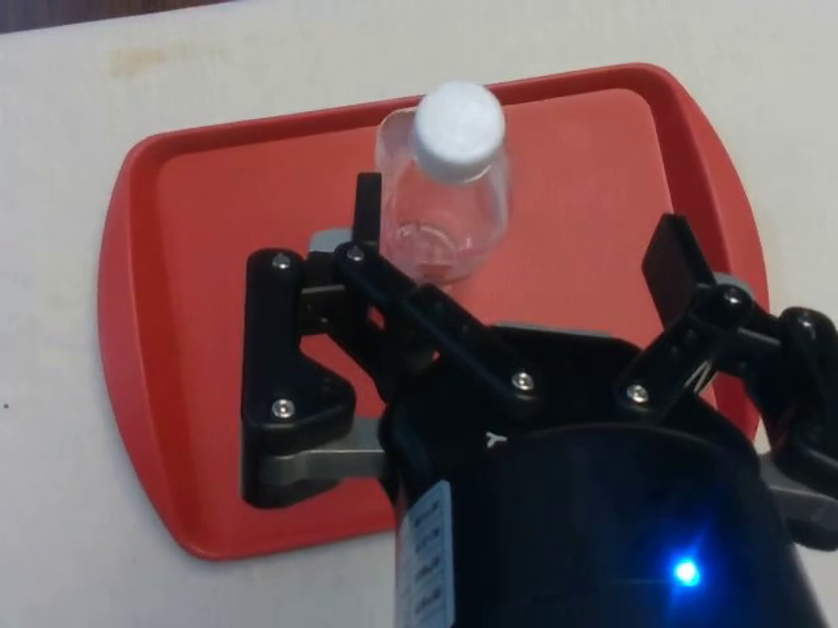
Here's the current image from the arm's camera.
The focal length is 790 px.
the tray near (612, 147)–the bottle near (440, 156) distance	274 mm.
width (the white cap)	32 mm.
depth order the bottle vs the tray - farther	The tray.
